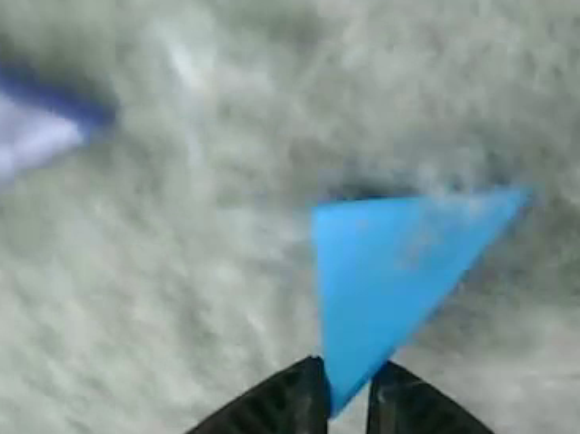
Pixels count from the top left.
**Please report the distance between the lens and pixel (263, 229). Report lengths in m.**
around 0.124m

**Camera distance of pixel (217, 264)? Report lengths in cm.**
around 12.9cm

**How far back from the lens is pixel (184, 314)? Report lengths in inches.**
around 5.3in

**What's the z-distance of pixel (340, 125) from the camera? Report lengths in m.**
around 0.114m

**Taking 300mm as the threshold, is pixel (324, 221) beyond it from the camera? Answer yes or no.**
no

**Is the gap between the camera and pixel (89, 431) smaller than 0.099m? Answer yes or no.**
no

